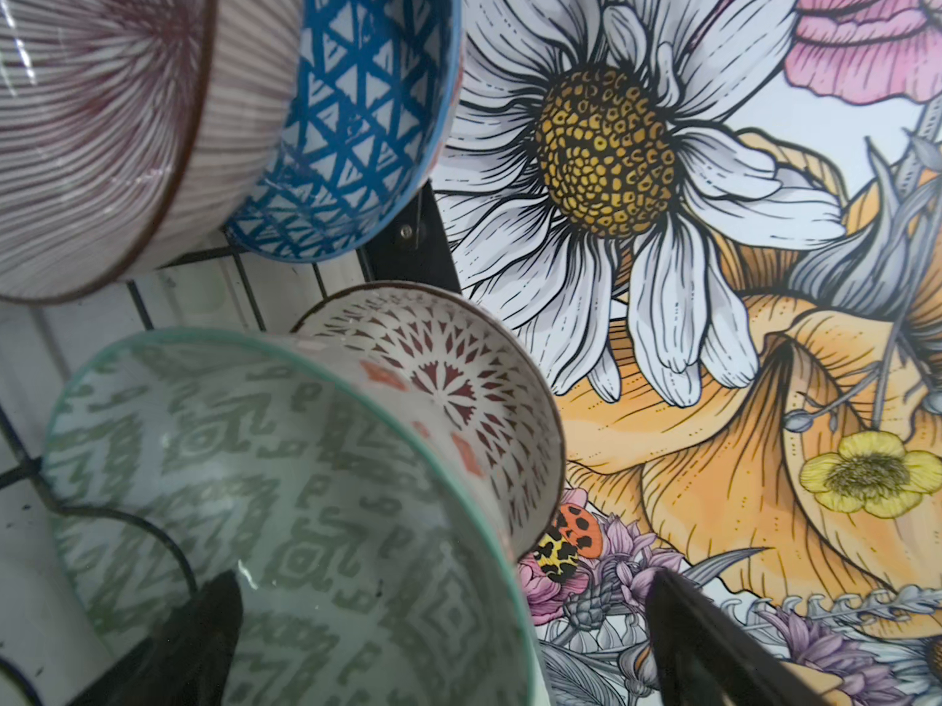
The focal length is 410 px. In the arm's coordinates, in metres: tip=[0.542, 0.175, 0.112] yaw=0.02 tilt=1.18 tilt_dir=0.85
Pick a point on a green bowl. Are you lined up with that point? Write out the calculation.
Green bowl: pixel (283, 491)
Spot straight below the gripper: (238, 567)
Gap right in the image ~ 0.004 m
Gap up in the image ~ 0.022 m
Image right, in the arm's axes = (cos(yaw), sin(yaw)) = (cos(0.02), sin(0.02)) = (1.000, 0.020)
Image up, in the arm's axes = (-sin(yaw), cos(yaw)) = (-0.020, 1.000)
Move = gap right * image right + gap up * image up = 0.004 * (1.000, 0.020) + 0.022 * (-0.020, 1.000) = (0.004, 0.022) m
Goal = tip + move = (0.542, 0.175) + (0.004, 0.022) = (0.546, 0.197) m
Distance to move = sqrt(0.004**2 + 0.022**2) = 0.022 m
Lined up (within 0.02 m)? 0.022 >= 0.02, so no
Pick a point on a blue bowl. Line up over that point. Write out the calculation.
Blue bowl: pixel (366, 115)
Spot straight below the gripper: (238, 567)
Gap right in the image ~ 0.005 m
Gap up in the image ~ 0.152 m
Image right, in the arm's axes = (cos(yaw), sin(yaw)) = (cos(0.02), sin(0.02)) = (1.000, 0.020)
Image up, in the arm's axes = (-sin(yaw), cos(yaw)) = (-0.020, 1.000)
Move = gap right * image right + gap up * image up = 0.005 * (1.000, 0.020) + 0.152 * (-0.020, 1.000) = (0.002, 0.152) m
Goal = tip + move = (0.542, 0.175) + (0.002, 0.152) = (0.544, 0.327) m
Distance to move = sqrt(0.002**2 + 0.152**2) = 0.152 m
Already lined up (within 0.02 m)? 0.152 >= 0.02, so no
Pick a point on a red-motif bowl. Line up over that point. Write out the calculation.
Red-motif bowl: pixel (443, 378)
Spot straight below the gripper: (238, 567)
Gap right in the image ~ 0.064 m
Gap up in the image ~ 0.067 m
Image right, in the arm's axes = (cos(yaw), sin(yaw)) = (cos(0.02), sin(0.02)) = (1.000, 0.020)
Image up, in the arm's axes = (-sin(yaw), cos(yaw)) = (-0.020, 1.000)
Move = gap right * image right + gap up * image up = 0.064 * (1.000, 0.020) + 0.067 * (-0.020, 1.000) = (0.063, 0.068) m
Goal = tip + move = (0.542, 0.175) + (0.063, 0.068) = (0.605, 0.243) m
Distance to move = sqrt(0.063**2 + 0.068**2) = 0.093 m
Already lined up (within 0.02 m)? 0.093 >= 0.02, so no
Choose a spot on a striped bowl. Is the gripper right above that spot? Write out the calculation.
Striped bowl: pixel (47, 129)
Spot straight below the gripper: (238, 567)
Gap right in the image ~ -0.069 m
Gap up in the image ~ 0.103 m
Image right, in the arm's axes = (cos(yaw), sin(yaw)) = (cos(0.02), sin(0.02)) = (1.000, 0.020)
Image up, in the arm's axes = (-sin(yaw), cos(yaw)) = (-0.020, 1.000)
Move = gap right * image right + gap up * image up = -0.069 * (1.000, 0.020) + 0.103 * (-0.020, 1.000) = (-0.071, 0.102) m
Goal = tip + move = (0.542, 0.175) + (-0.071, 0.102) = (0.471, 0.277) m
Distance to move = sqrt((-0.071)**2 + 0.102**2) = 0.124 m
Lined up (within 0.02 m)? 0.124 >= 0.02, so no
